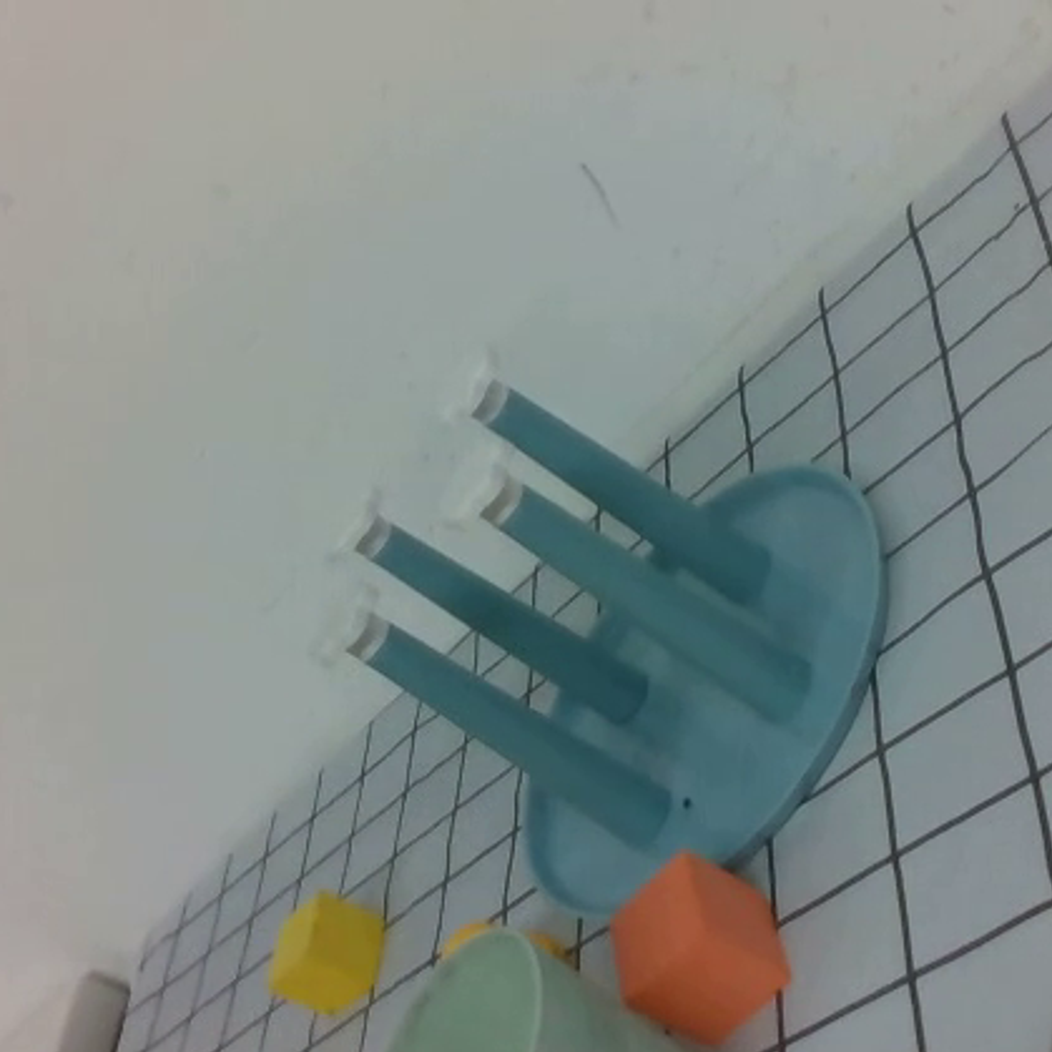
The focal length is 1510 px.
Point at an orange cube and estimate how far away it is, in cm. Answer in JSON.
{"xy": [699, 945], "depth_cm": 40.7}
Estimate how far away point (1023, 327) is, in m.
0.488
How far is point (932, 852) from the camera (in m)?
0.407
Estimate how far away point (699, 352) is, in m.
0.627
